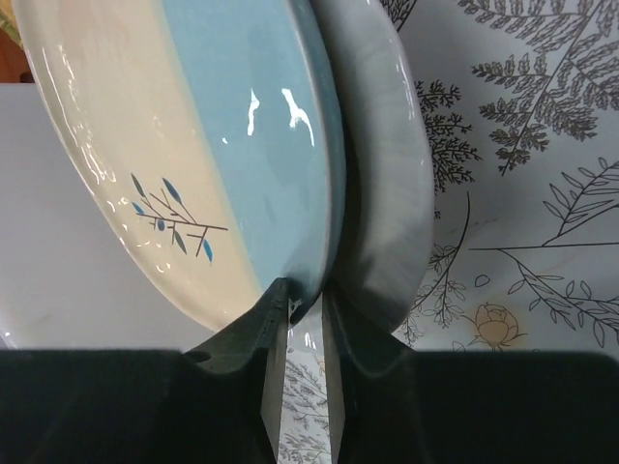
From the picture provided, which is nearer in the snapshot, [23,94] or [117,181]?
[117,181]

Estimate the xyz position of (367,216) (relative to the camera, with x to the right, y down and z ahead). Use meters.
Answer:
(0.017, -0.006, 0.116)

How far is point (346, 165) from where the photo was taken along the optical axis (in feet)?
0.372

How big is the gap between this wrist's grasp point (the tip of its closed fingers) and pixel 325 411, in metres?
0.167

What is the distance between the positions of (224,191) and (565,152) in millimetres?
121

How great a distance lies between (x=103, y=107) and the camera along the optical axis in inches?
7.57

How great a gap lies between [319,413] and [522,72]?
25.9 cm

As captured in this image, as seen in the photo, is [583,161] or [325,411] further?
[325,411]

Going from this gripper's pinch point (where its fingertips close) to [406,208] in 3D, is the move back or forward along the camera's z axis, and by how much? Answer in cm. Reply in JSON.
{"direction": "back", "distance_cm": 4.2}

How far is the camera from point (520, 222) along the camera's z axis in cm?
12.3

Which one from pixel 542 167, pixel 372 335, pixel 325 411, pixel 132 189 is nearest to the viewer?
pixel 372 335

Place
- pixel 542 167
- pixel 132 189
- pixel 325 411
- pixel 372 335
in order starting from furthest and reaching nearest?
pixel 325 411 → pixel 132 189 → pixel 542 167 → pixel 372 335

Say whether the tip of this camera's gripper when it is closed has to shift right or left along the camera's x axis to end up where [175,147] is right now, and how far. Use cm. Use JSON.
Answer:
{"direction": "left", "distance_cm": 6.0}

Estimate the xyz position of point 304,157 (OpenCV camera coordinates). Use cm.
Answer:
(-0.2, -2.4, 11.7)

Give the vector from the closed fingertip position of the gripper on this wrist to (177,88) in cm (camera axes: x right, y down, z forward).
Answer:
(-5.3, -7.9, 0.5)

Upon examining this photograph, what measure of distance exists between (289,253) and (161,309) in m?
0.169

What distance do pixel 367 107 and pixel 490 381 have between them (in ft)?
0.279

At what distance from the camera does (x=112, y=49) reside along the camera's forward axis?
0.549 feet

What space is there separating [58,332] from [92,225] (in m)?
0.078

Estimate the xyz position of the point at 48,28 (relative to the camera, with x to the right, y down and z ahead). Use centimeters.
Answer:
(-12.6, -10.0, 18.2)

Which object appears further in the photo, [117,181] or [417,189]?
[117,181]

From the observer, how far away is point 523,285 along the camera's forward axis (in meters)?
0.132

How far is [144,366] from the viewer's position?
34 mm

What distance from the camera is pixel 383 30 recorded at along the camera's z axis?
95mm

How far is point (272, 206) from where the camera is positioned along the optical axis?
0.140m

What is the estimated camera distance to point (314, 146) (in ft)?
0.362

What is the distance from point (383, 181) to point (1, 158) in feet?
0.872
